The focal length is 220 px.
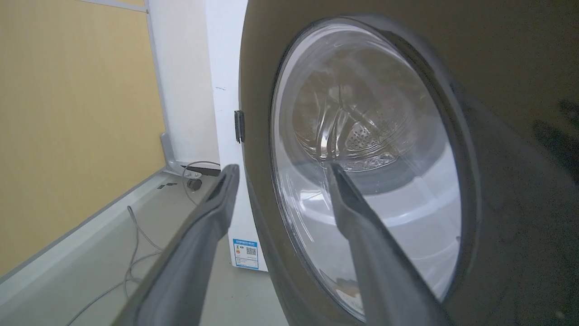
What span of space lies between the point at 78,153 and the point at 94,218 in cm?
25.3

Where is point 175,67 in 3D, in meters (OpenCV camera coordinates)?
(-0.489, -0.398, 0.960)

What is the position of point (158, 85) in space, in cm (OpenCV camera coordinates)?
(-57.7, -32.3, 98.1)

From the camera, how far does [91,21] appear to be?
672 millimetres

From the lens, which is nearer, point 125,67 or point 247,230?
point 247,230

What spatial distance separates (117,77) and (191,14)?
14.70 inches

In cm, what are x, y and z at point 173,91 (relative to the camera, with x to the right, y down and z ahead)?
(-52.2, -30.6, 100.8)

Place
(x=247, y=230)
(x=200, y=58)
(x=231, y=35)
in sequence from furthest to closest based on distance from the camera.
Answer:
1. (x=200, y=58)
2. (x=247, y=230)
3. (x=231, y=35)

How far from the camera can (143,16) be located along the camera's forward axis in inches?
33.58

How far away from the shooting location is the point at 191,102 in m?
1.019

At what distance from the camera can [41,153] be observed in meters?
0.594

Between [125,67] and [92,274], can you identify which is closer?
[92,274]

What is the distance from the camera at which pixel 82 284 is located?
2.019ft

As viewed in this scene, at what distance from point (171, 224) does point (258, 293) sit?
0.458 m

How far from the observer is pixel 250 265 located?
63.4 centimetres

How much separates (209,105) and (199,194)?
0.413 metres

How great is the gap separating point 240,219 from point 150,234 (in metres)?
0.469

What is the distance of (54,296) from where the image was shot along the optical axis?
0.576 metres

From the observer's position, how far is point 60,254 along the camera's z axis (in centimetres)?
68.3

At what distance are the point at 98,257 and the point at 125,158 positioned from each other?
14.43 inches

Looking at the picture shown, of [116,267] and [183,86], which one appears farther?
[183,86]

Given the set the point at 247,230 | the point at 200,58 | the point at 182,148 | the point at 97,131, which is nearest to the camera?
the point at 247,230

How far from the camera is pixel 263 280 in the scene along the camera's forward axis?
2.090ft
